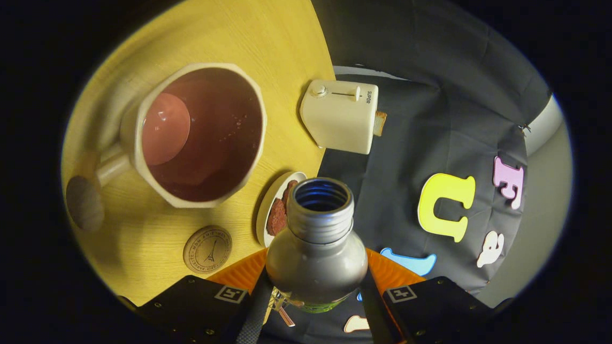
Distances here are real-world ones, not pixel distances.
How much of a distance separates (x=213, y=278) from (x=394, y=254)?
0.710m

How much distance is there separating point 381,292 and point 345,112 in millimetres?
338

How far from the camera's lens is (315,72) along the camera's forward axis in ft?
1.295

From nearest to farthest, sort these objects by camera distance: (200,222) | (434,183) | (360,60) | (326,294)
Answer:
(326,294) → (200,222) → (434,183) → (360,60)

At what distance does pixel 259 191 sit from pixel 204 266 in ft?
0.588

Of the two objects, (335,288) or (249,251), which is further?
(249,251)

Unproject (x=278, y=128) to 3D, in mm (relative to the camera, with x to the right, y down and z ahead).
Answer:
(-52, -95, 324)

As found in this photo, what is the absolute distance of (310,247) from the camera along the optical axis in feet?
0.265

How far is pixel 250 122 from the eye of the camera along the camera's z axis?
113 millimetres

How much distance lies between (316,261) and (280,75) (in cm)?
32.8

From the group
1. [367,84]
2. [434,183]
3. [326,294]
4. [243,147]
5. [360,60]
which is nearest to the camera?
[326,294]

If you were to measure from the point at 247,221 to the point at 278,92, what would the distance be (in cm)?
27.2

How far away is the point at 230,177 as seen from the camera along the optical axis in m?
0.106

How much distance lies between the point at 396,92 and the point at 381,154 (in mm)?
442

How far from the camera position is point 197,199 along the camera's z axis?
7.8cm

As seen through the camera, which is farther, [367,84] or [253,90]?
[367,84]

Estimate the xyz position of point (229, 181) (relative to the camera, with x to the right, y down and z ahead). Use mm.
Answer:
(-48, 6, 102)

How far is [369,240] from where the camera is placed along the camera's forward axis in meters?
0.610

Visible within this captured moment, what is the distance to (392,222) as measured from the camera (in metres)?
0.606

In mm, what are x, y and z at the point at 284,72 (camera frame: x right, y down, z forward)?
(-44, -219, 284)

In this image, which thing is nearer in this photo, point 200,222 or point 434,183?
point 200,222

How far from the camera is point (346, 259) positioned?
0.086 m

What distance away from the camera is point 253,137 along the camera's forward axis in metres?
0.114
